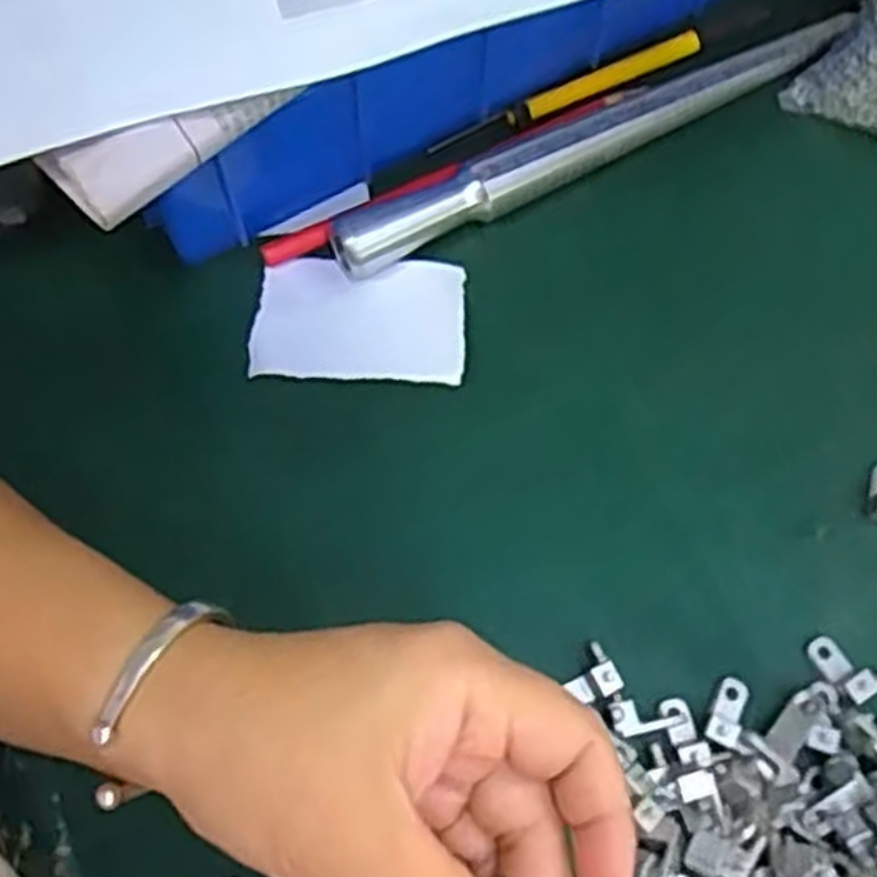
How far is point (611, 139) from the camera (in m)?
0.389
